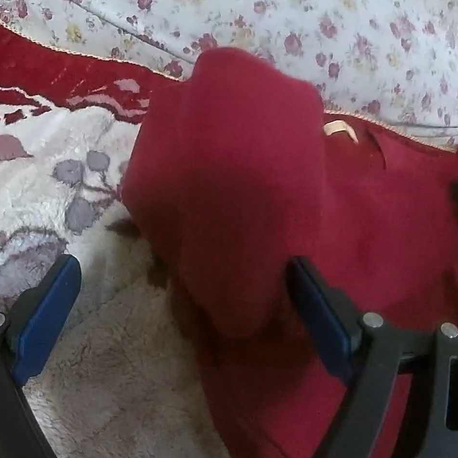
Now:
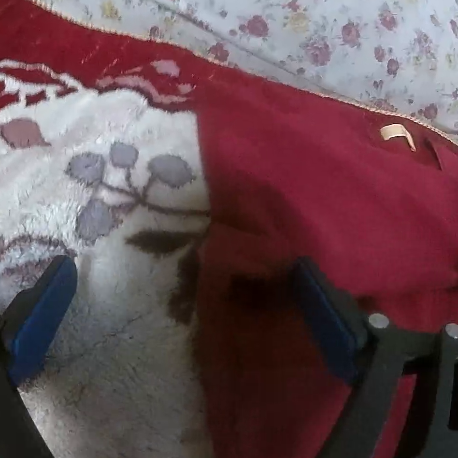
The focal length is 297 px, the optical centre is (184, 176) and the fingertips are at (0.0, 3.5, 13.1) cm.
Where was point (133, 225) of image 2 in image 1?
[111, 216]
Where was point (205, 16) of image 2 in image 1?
[161, 36]
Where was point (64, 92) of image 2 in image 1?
[38, 111]
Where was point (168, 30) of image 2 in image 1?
[128, 50]
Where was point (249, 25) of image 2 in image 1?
[200, 43]
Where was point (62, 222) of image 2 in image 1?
[54, 215]
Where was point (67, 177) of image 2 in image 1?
[54, 179]
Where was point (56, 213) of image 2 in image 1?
[48, 208]
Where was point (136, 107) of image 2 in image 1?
[105, 120]
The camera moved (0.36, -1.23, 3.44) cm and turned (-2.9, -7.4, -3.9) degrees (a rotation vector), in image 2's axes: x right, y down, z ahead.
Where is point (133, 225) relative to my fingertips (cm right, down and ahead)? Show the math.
Match in image 1: (111, 216)
Lens distortion: small
Corrected for the turn = (111, 216) rotated by (2.9, 7.4, 3.9) degrees = (149, 196)
Parallax in y = 196 - 225 = -29 px
Pixels from centre = 196 - 176 = 20 px
Depth = (focal length × move down - pixels from centre × move ahead) / parallax = (297 × (-1.23) - 20 × 3.44) / (-29) = (-365.31 - 68.8) / (-29) = -434.11 / (-29) = 15.0 cm
Right of the camera = (x - centre x) × depth / focal length = (133 - 184) × 15.0 / 297 = -2.6 cm
Down from the camera = (y - centre y) × depth / focal length = (225 - 176) × 15.0 / 297 = 2.5 cm
From the fingertips = (right, down, depth) - fingertips = (-2.6, 2.5, 15.0) - (0.0, 3.5, 13.1) = (-2.6, -1.0, 1.9) cm
Between the fingers? no
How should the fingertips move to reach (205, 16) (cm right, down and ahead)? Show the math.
Match in image 1: (161, 36)
Lens distortion: too large to triangulate
Estimated depth ≈ 29.2 cm
Right of the camera ≈ 2.3 cm
Down from the camera ≈ -17.6 cm
From the fingertips = (right, down, depth) - fingertips = (2.3, -17.6, 29.2) - (0.0, 3.5, 13.1) = (2.3, -21.1, 16.1) cm
Between the fingers? no
